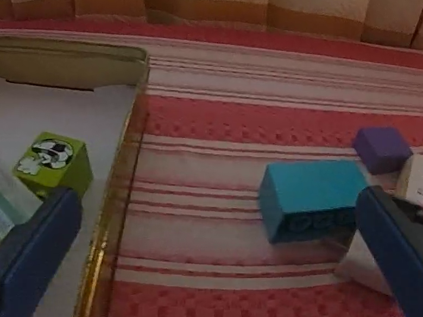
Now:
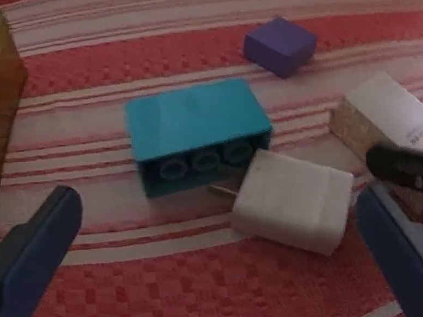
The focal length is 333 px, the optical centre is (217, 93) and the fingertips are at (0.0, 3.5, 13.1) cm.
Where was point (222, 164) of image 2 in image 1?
[333, 224]
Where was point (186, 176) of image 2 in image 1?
[306, 230]
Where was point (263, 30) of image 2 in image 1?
[361, 122]
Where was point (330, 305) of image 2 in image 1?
out of view
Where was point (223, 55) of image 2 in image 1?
[325, 136]
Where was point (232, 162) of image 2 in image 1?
[340, 223]
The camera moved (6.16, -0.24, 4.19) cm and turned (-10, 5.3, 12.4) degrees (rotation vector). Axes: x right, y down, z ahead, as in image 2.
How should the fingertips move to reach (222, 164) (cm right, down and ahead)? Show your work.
Same point in image 1: (333, 224)
Lens distortion: too large to triangulate
Depth: about 15.1 cm
Right of the camera = (x - centre x) * depth / focal length = (222 - 217) * 15.1 / 333 = 0.2 cm
Down from the camera = (y - centre y) * depth / focal length = (164 - 93) * 15.1 / 333 = 3.2 cm
Offset = (right, down, depth) - fingertips = (0.2, 3.2, 15.1) - (0.0, 3.5, 13.1) = (0.2, -0.3, 2.0) cm
Between the fingers? no
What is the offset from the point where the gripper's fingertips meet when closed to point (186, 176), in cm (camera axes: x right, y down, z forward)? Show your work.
Same point in image 1: (306, 230)
Lens distortion: too large to triangulate
Depth: about 14.9 cm
Right of the camera = (x - centre x) * depth / focal length = (186 - 217) * 14.9 / 333 = -1.4 cm
Down from the camera = (y - centre y) * depth / focal length = (176 - 93) * 14.9 / 333 = 3.7 cm
Offset = (right, down, depth) - fingertips = (-1.4, 3.7, 14.9) - (0.0, 3.5, 13.1) = (-1.4, 0.2, 1.8) cm
Between the fingers? no
